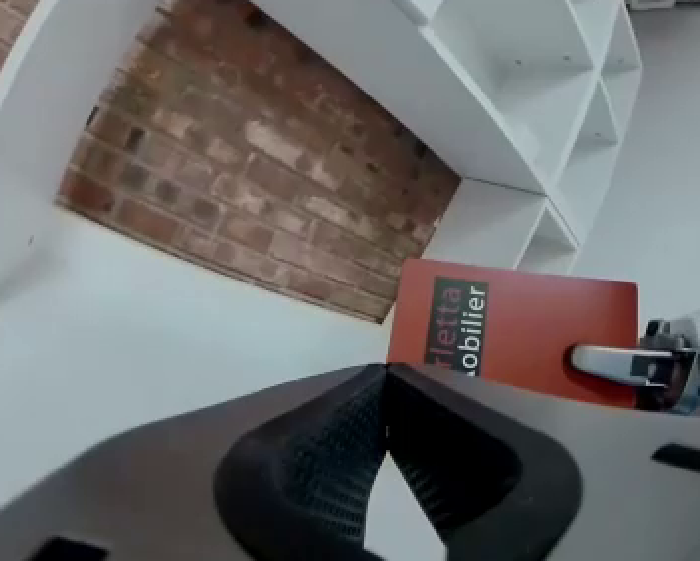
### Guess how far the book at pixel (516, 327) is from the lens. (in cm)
26 cm

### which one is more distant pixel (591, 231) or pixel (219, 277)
pixel (591, 231)

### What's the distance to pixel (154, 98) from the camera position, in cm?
40 cm

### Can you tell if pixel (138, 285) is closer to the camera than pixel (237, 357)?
yes

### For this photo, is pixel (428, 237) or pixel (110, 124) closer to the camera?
pixel (110, 124)

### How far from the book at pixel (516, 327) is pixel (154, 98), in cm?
61 cm

